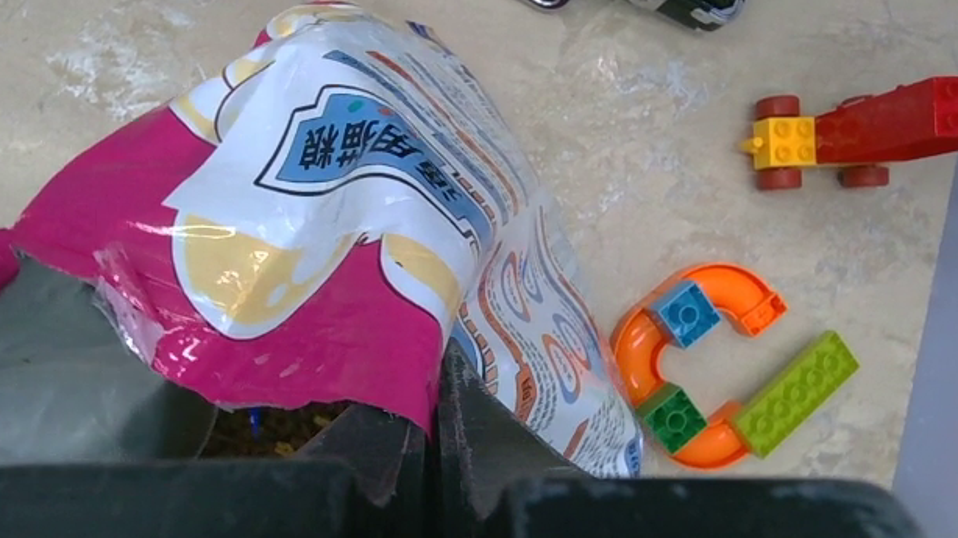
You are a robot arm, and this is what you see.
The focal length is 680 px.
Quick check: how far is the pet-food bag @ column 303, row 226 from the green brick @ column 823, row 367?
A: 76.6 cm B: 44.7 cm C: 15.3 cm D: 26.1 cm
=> B
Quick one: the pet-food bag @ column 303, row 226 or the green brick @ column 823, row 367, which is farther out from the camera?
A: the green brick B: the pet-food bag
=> A
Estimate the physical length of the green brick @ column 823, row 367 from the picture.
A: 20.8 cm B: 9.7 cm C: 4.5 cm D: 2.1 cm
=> B
